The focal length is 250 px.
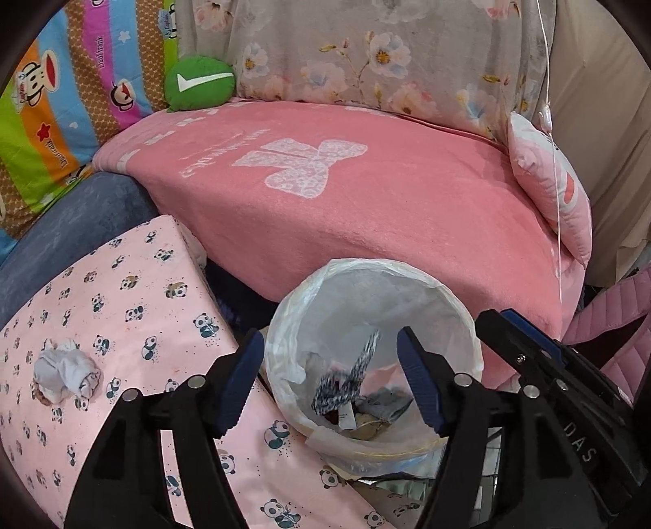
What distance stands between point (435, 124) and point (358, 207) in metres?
0.633

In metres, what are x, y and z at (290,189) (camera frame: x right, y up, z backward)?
(-0.066, 0.125, -0.389)

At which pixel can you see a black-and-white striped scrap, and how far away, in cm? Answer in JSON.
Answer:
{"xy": [349, 378], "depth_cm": 41.6}

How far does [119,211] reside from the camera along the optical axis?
0.517 metres

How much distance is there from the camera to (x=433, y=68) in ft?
1.860

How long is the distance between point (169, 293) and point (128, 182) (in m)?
0.534

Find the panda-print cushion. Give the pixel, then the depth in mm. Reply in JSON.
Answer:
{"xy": [134, 309], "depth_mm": 266}

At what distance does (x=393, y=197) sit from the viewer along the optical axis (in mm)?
400

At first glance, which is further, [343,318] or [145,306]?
[343,318]

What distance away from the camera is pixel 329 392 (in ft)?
1.289

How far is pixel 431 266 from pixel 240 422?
0.296 m

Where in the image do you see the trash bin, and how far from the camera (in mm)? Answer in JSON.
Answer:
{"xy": [464, 325], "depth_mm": 281}

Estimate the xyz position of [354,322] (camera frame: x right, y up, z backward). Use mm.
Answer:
(39, -92, -414)

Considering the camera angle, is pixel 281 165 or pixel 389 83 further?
pixel 389 83

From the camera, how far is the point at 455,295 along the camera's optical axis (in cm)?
32.0

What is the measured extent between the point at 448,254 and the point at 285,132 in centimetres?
51.0

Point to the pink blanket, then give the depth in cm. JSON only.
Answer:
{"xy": [366, 212], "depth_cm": 36.9}

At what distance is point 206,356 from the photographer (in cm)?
24.1

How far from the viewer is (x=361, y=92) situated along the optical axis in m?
0.751

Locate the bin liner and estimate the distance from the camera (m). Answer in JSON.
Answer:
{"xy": [284, 325], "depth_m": 0.257}

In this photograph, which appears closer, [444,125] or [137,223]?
[137,223]

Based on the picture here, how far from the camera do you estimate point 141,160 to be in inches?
19.65
